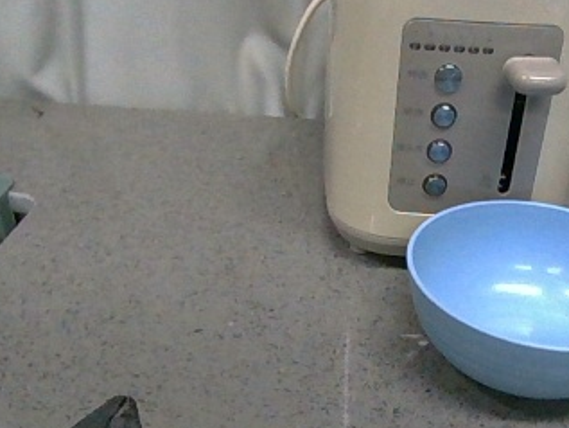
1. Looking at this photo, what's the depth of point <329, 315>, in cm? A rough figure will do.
Around 41 cm.
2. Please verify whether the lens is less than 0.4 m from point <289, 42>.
No.
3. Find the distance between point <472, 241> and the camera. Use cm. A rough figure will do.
Around 41 cm.
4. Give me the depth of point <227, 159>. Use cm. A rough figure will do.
Around 61 cm.
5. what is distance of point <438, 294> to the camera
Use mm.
Around 387 mm.
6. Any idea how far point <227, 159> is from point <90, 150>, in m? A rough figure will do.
Around 0.12 m.
